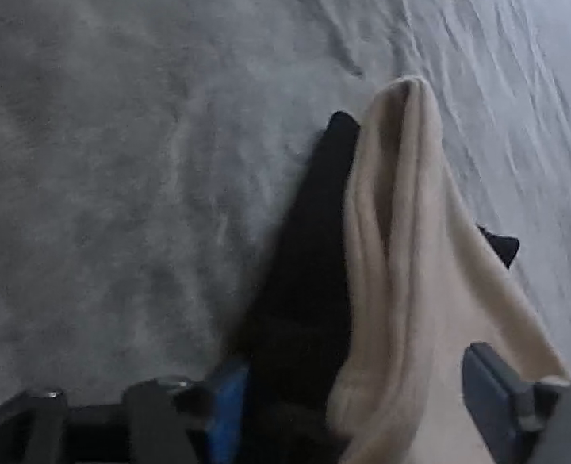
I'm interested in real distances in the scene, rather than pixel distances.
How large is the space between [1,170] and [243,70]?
81mm

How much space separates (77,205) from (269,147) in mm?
66

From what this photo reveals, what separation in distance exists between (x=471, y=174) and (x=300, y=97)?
0.137 metres

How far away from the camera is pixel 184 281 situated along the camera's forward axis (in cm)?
14.1

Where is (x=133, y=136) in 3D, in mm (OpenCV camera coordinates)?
(-35, -22, 134)

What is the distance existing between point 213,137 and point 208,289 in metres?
0.040

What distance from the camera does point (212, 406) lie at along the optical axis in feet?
0.338

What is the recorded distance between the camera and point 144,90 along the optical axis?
0.137 m

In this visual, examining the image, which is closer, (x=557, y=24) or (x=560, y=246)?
(x=560, y=246)

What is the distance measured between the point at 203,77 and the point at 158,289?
57mm

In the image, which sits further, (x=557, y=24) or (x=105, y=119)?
(x=557, y=24)

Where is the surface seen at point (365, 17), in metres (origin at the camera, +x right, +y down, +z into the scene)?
(0.031, -0.087, 0.230)

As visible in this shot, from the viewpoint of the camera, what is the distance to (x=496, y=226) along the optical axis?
1.003ft

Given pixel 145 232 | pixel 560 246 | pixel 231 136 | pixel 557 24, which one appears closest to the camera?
pixel 145 232

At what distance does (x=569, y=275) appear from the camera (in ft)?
1.403

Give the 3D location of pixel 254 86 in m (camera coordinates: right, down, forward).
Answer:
(-0.009, -0.042, 0.169)

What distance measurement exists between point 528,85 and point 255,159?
0.346 metres

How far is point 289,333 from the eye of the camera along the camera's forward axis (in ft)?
0.495

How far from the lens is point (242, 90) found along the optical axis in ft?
0.542

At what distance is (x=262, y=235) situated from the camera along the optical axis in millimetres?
162

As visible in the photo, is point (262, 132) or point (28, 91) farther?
point (262, 132)

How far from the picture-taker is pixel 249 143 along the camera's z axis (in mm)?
164

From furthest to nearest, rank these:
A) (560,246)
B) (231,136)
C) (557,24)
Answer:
1. (557,24)
2. (560,246)
3. (231,136)
